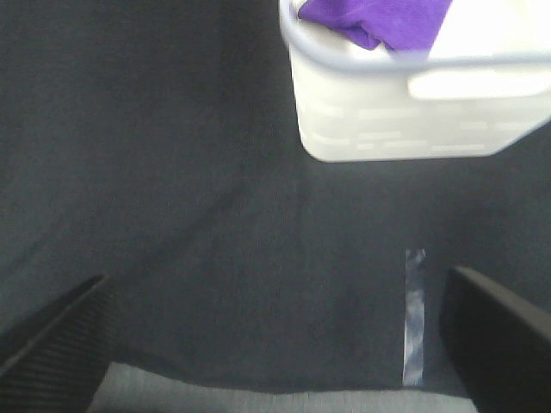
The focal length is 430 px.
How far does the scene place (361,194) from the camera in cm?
44.7

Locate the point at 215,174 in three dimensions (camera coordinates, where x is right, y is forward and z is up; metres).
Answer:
(-0.064, 0.457, 0.019)

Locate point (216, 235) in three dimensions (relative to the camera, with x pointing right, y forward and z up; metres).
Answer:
(-0.061, 0.440, -0.045)

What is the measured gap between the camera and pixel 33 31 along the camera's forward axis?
1.666ft

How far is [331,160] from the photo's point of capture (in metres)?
0.452

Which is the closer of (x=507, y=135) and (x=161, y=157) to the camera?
(x=507, y=135)

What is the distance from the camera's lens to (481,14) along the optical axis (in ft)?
1.617

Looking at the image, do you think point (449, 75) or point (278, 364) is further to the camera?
point (278, 364)

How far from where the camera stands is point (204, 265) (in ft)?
1.417

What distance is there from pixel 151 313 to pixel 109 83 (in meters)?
0.258

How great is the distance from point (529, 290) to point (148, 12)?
1.660 ft

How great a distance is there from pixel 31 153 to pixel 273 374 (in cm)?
34.3

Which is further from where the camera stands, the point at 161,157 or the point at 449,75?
the point at 161,157

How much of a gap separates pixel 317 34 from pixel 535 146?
263mm

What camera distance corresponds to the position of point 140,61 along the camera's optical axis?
0.495 metres

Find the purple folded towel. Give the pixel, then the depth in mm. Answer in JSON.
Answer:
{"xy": [374, 19], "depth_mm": 469}

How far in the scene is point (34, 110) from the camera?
0.483 meters

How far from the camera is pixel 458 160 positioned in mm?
454
